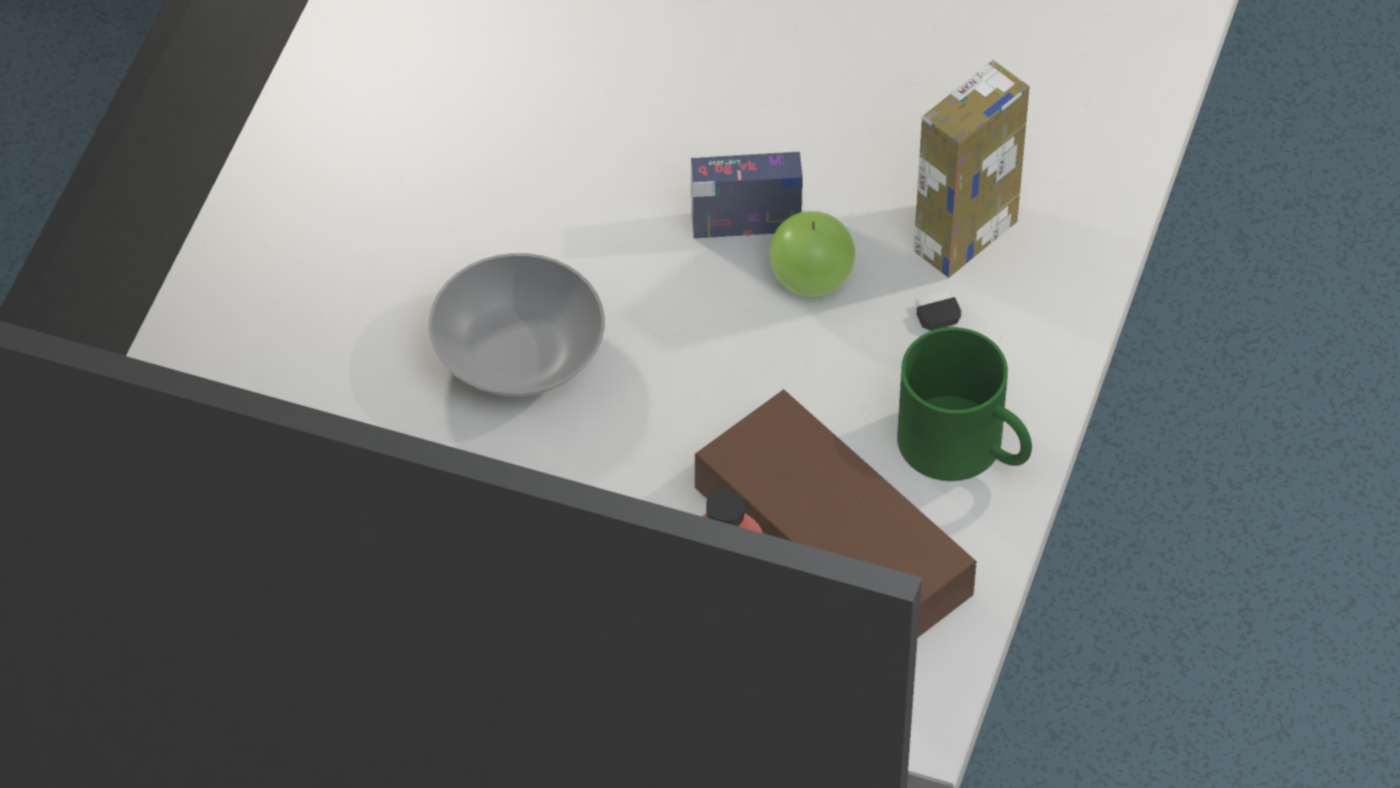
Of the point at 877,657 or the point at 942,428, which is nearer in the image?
the point at 877,657

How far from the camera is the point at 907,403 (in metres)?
3.650

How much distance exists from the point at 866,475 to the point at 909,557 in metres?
0.086

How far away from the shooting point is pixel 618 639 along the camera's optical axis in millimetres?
3098

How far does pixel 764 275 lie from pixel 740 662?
0.806m

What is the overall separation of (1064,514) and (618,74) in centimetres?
96.1

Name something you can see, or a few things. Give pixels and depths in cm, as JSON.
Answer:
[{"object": "mug", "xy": [956, 406], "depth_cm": 373.9}, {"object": "box", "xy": [970, 168], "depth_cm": 372.2}]

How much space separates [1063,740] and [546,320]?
3.234ft

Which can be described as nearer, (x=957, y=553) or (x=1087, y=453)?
(x=957, y=553)

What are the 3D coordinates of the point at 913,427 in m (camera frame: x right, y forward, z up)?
(0.173, 3.663, -0.027)

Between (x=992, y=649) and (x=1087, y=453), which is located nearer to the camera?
(x=992, y=649)

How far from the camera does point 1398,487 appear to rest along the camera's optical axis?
15.494 feet

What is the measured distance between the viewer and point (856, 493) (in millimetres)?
3631

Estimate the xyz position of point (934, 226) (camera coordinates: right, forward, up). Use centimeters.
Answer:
(19.6, 378.6, 14.0)

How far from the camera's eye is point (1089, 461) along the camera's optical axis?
15.558ft

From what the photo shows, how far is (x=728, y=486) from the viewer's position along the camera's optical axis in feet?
11.940

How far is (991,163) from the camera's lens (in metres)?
3.747

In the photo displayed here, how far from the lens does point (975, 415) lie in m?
3.629
